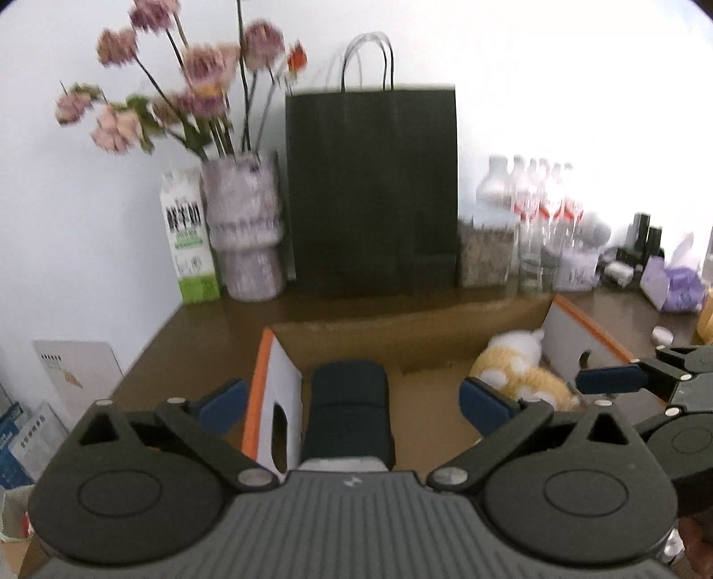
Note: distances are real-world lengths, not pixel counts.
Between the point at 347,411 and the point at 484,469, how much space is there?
0.223 meters

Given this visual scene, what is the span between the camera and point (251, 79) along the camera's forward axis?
37.3 centimetres

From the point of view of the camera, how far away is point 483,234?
49.8cm

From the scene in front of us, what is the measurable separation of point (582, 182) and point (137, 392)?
868 millimetres

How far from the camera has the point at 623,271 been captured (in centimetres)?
51.5

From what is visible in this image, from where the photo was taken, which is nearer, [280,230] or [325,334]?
[325,334]

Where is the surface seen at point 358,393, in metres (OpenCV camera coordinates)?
(0.005, 0.086, 0.292)

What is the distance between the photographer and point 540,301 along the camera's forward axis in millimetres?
345

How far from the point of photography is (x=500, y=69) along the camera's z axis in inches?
18.37

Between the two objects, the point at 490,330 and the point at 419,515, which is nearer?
the point at 419,515

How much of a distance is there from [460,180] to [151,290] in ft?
2.261

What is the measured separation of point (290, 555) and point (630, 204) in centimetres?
90.3

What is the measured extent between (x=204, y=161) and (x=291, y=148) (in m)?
0.139

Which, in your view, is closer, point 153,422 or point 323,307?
point 153,422

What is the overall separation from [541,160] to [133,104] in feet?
2.297

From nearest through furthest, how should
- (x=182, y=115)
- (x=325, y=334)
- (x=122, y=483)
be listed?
1. (x=122, y=483)
2. (x=325, y=334)
3. (x=182, y=115)

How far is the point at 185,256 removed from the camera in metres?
0.517

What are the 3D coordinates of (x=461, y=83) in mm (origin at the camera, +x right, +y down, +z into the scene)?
(194, -385, 485)

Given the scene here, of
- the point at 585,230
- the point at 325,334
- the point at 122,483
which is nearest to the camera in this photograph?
the point at 122,483

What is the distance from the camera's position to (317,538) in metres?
0.042

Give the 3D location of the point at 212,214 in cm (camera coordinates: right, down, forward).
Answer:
(-22.2, -13.1, 47.7)

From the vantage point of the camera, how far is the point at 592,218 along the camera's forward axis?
0.544 meters

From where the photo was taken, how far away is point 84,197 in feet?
1.794
